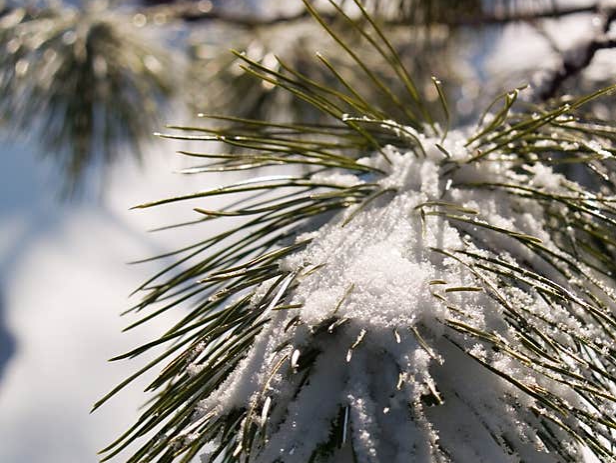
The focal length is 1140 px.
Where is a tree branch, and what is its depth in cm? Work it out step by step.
Location: (272, 21)
Endpoints: (144, 13), (599, 9)
Size in the image = √((599 - 144)² + (13 - 9)²) = 455 px
Real size ≈ 22.3 cm
Depth = focal length × real size / size in the image = 1140 × 22.3 / 455 = 55.9 cm
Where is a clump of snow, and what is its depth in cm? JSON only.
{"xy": [423, 388], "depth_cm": 23.7}
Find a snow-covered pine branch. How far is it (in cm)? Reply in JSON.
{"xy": [410, 349], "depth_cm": 24.0}
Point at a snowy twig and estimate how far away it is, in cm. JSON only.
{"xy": [597, 45], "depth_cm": 35.7}
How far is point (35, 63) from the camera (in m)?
0.537
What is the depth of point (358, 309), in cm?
24.4
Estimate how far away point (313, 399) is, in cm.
24.2
